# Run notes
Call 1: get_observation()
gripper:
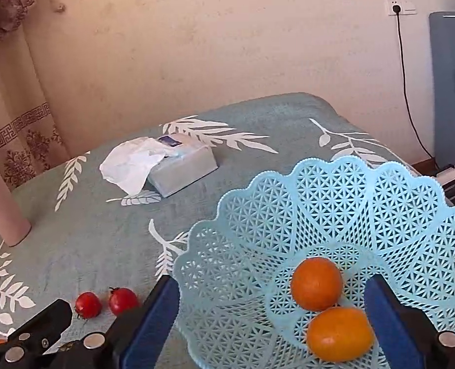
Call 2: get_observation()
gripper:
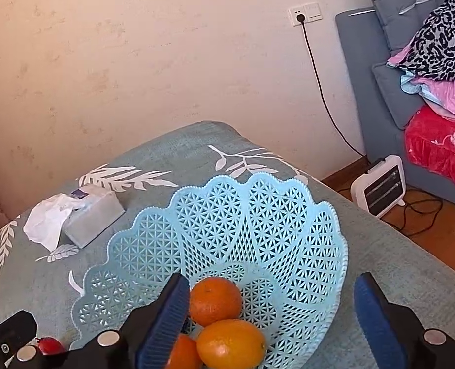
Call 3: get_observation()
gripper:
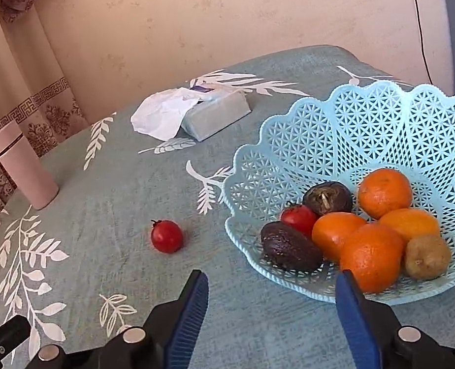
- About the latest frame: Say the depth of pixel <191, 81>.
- 591 mm
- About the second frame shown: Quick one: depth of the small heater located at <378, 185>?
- 1184 mm
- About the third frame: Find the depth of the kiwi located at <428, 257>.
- 129 mm
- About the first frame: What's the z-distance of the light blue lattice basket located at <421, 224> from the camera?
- 203 mm
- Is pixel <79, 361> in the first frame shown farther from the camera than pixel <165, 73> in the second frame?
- no
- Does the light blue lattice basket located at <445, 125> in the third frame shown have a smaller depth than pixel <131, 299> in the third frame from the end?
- yes
